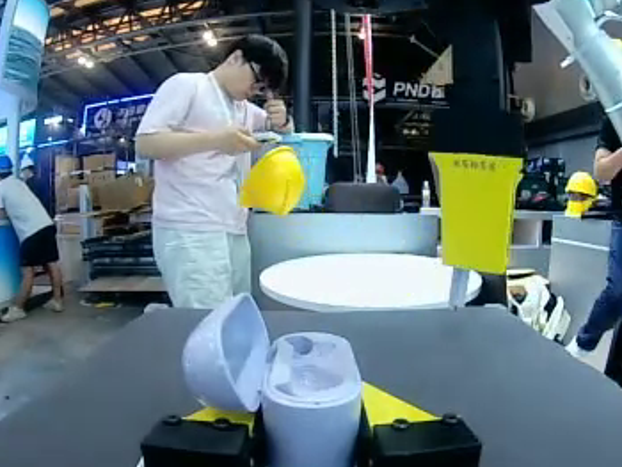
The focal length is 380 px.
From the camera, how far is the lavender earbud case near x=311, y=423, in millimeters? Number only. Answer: 79
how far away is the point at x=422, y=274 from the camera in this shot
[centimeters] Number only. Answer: 102.2
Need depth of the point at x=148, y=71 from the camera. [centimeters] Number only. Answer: 542.4
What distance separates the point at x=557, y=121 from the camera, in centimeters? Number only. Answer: 420.7
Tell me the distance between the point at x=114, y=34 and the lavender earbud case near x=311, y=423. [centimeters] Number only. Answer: 613.7
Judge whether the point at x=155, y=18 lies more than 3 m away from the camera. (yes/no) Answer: Yes.
